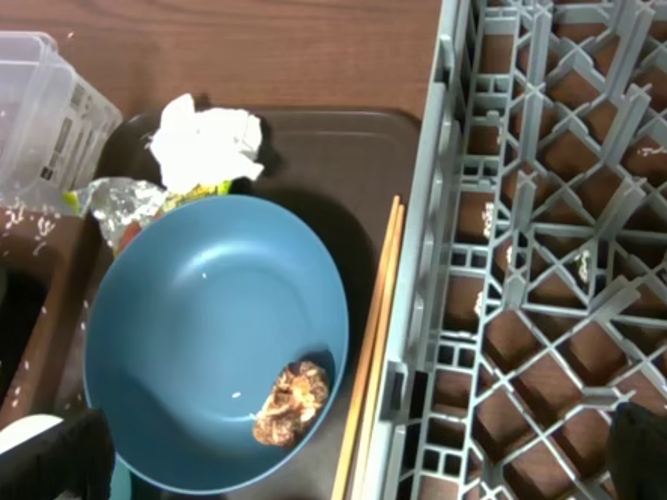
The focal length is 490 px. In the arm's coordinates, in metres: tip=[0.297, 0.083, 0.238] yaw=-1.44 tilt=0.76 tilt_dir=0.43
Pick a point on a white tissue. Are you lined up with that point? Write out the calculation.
White tissue: pixel (205, 143)
Where the gripper would land if lowered straight down: (457, 424)
Gap right in the picture ≈ -0.192 m
Gap up in the picture ≈ 0.219 m
Picture right, in the arm's axes = (cos(yaw), sin(yaw)) = (cos(-1.44), sin(-1.44)) = (0.130, -0.991)
Picture up, in the arm's axes = (-sin(yaw), cos(yaw)) = (0.991, 0.130)
Move = gap right · picture right + gap up · picture up = -0.192 · (0.130, -0.991) + 0.219 · (0.991, 0.130) = (0.192, 0.219) m
New position = tip + move = (0.297, 0.083) + (0.192, 0.219) = (0.489, 0.302) m
Distance to move = √(0.192² + 0.219²) = 0.291 m
Lined up (within 0.02 m)? 0.291 ≥ 0.02, so no
